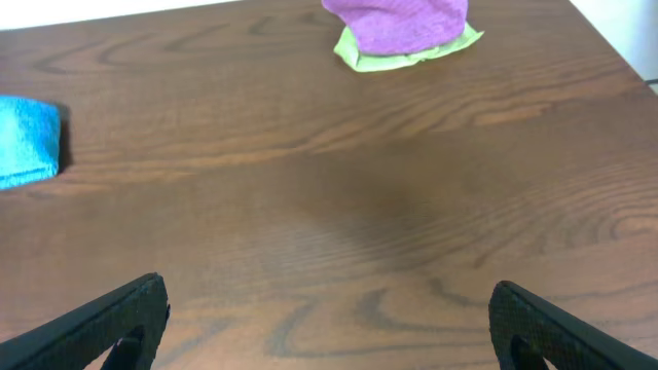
Say whether point <210, 130> sits closer to the lens than point <255, 263> does. (Y/N)
N
Next: point <596, 278> or point <635, 69>, which is closer to the camera?
point <596, 278>
Depth to point <134, 233>, please. Report lengths in inches.
Its depth is about 14.8 inches.
